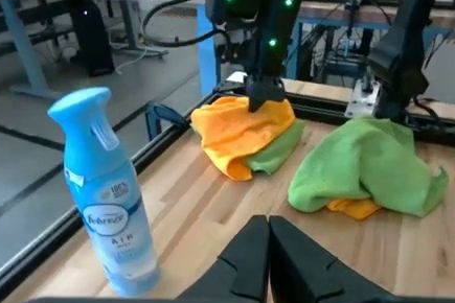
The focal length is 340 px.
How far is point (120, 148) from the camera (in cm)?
28.9
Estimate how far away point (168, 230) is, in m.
0.469
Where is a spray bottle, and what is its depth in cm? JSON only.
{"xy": [110, 196], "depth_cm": 29.3}
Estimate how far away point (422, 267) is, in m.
0.408
